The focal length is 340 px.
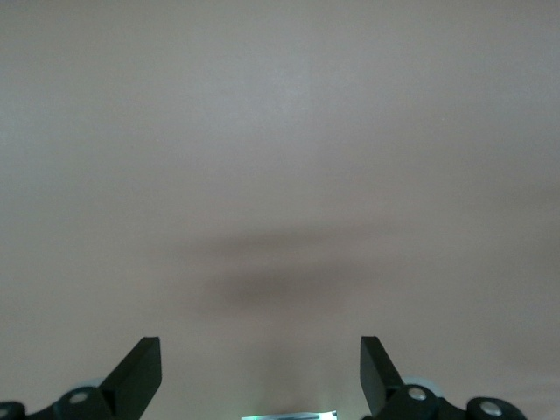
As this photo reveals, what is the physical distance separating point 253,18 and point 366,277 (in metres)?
0.478

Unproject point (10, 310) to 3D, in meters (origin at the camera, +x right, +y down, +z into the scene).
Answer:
(-0.510, 0.181, 0.632)

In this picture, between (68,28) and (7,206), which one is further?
(7,206)

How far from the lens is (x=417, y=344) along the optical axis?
647 mm

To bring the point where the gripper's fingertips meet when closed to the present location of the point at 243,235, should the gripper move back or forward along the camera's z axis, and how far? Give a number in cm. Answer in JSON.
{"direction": "forward", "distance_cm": 44.0}

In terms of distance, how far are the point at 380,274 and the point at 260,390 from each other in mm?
330

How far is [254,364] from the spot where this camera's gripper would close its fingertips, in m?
0.545

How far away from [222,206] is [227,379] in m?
0.345

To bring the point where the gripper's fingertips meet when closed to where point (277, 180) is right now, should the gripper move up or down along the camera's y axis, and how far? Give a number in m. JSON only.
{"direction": "up", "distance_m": 0.119}

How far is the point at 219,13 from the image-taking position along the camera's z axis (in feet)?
1.745

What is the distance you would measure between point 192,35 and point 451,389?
805mm

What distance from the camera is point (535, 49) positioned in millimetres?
544

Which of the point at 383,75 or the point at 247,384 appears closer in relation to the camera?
the point at 383,75

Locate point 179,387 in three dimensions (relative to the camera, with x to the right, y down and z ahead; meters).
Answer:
(-0.203, 0.343, 0.665)

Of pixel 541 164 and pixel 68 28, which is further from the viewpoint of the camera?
pixel 541 164

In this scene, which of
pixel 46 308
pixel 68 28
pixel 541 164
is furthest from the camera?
pixel 46 308

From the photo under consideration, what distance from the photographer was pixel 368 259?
0.614 meters

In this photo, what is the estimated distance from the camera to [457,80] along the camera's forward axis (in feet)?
1.814

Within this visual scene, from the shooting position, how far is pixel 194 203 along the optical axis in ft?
1.944

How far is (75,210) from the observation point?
1.950 feet

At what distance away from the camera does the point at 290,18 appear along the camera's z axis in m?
0.534

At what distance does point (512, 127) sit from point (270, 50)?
1.393 feet

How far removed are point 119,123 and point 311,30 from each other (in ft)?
1.153

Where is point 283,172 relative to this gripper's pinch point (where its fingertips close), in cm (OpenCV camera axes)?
(1.1, -13.2, 41.8)

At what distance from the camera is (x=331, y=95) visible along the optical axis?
55.7 centimetres

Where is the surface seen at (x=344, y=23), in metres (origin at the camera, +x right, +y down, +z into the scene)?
(0.098, -0.303, 0.535)

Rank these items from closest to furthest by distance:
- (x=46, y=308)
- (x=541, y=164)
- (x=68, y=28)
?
(x=68, y=28) < (x=541, y=164) < (x=46, y=308)
